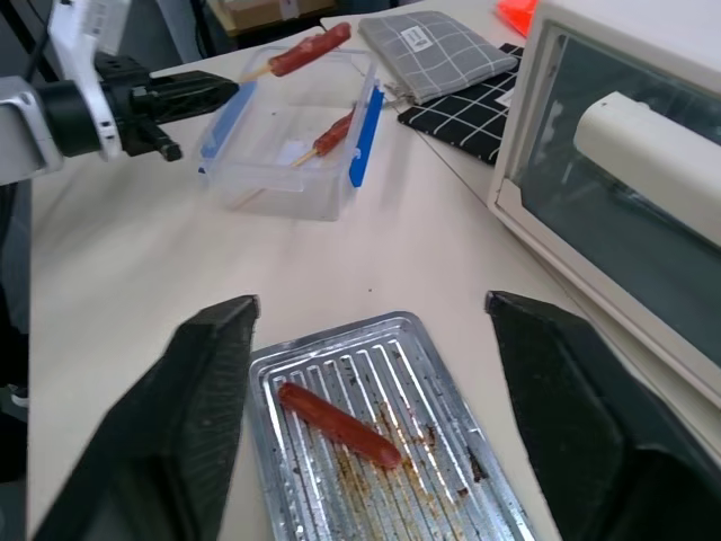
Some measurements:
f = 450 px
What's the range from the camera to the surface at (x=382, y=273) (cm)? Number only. 37.8
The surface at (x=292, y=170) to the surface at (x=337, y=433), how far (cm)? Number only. 21.3
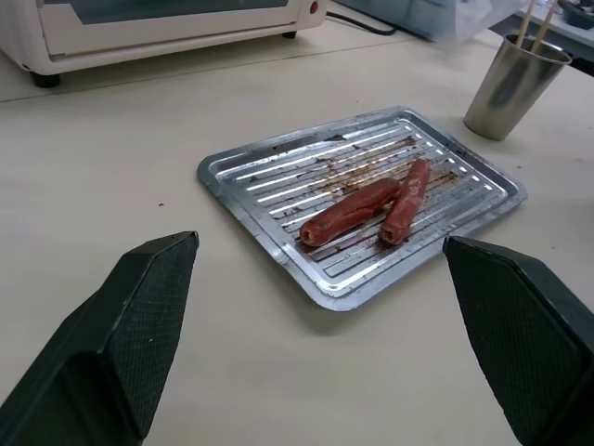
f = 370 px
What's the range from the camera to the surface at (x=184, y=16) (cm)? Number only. 29.9
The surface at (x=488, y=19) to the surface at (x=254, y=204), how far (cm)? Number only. 55.7
